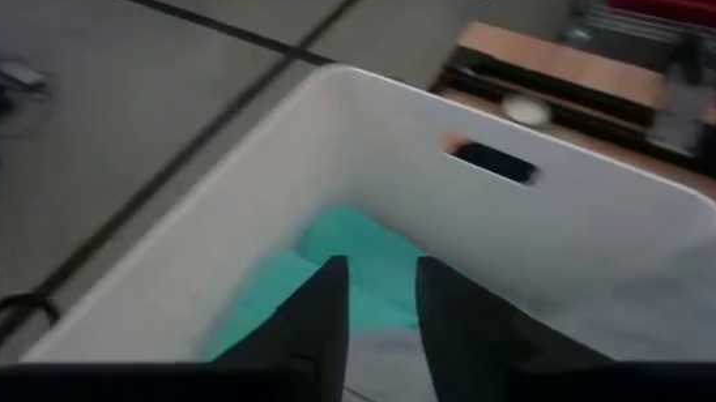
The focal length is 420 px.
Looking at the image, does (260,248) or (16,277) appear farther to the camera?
(16,277)

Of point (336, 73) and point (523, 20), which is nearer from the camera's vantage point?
point (336, 73)

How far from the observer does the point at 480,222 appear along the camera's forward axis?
0.392 m

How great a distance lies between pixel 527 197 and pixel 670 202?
0.306 ft

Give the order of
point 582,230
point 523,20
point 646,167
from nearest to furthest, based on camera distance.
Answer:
point 582,230 < point 646,167 < point 523,20

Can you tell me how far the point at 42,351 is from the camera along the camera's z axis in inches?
8.46

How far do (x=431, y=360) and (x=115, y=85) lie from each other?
7.518ft

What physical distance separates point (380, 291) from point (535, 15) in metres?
2.128

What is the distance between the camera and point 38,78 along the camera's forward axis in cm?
200.2

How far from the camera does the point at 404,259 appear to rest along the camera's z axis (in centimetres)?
42.0

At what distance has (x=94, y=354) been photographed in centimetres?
24.5

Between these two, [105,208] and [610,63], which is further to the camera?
[105,208]

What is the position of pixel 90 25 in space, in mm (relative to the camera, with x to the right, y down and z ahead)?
(-1470, -966, 2274)

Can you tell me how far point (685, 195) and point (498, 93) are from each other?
1.253 ft

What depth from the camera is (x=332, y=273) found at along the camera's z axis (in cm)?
9.4

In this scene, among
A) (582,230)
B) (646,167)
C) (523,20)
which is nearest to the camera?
(582,230)

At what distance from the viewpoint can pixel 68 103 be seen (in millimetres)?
1908

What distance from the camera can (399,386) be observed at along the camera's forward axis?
36.7 centimetres

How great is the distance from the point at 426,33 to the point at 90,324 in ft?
6.774

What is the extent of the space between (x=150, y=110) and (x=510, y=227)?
1.876 metres

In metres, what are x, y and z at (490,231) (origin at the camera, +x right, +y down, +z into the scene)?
(0.121, 0.028, 0.392)

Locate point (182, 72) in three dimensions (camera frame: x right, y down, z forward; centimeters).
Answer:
(-84.6, -61.8, 200.9)

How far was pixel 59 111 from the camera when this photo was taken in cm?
188.0
